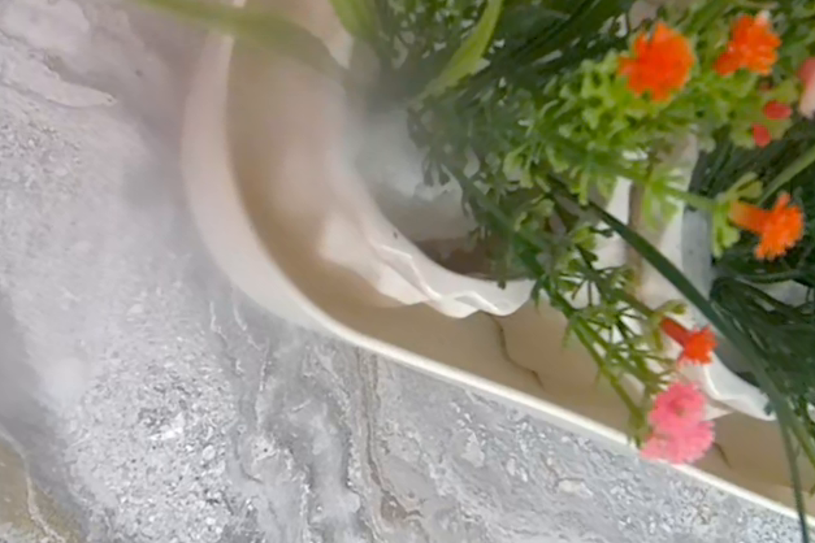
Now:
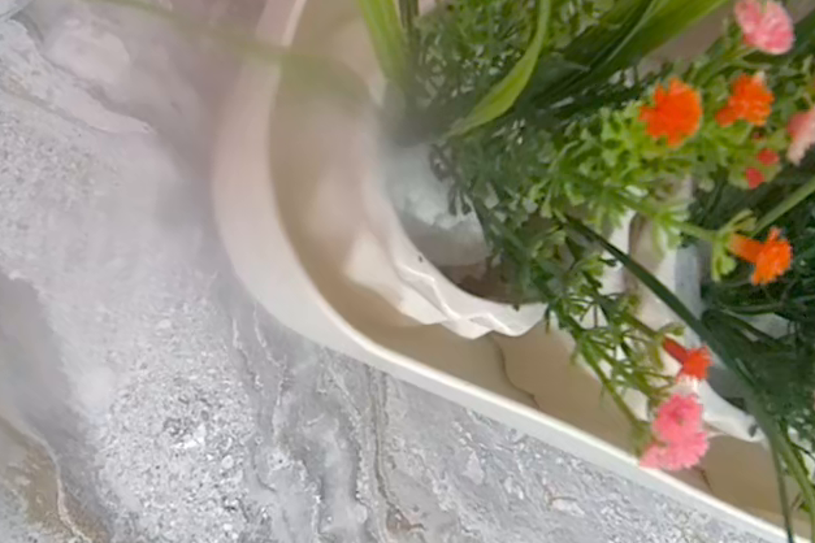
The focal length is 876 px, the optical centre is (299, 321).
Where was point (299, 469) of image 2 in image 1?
[286, 458]
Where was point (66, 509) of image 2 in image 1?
[37, 508]
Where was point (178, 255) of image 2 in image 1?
[149, 235]
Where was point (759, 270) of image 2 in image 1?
[766, 243]
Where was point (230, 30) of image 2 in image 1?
out of view
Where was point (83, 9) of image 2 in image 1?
out of view
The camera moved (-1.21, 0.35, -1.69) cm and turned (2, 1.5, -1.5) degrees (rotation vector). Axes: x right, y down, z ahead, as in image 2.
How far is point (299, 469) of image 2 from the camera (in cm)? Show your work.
Same point in image 1: (286, 458)
Lens distortion: small, but non-square pixels can throw off triangulation
Depth by eye ≈ 28.4 cm
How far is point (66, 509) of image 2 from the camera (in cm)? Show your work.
Same point in image 1: (37, 508)
Lens distortion: small, but non-square pixels can throw off triangulation
Depth by eye ≈ 25.7 cm
